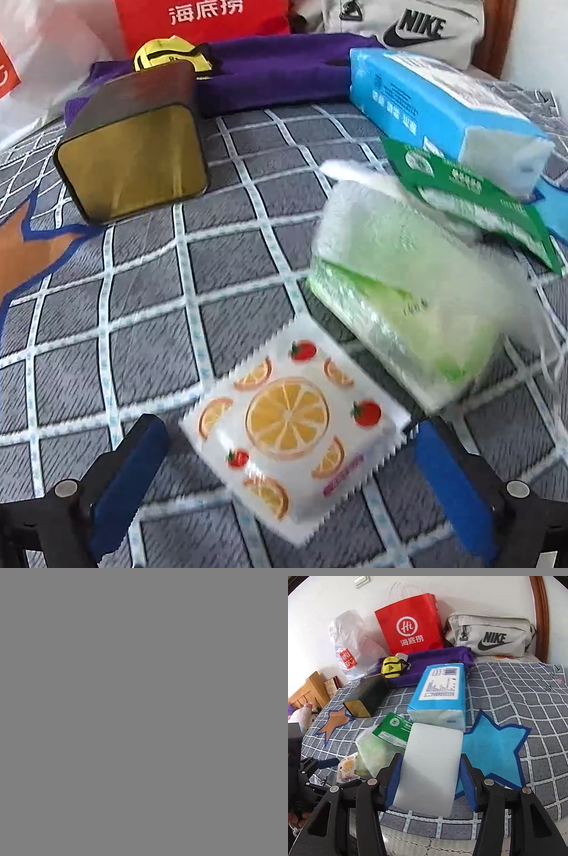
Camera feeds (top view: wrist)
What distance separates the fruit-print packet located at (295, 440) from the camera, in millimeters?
Approximately 101 millimeters.
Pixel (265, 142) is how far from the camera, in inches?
Depth: 9.0 inches.
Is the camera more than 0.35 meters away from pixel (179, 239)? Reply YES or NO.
NO
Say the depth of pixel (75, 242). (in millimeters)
172 millimeters.
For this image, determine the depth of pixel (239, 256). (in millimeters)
The depth is 157 millimeters.
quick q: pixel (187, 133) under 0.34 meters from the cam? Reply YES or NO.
YES
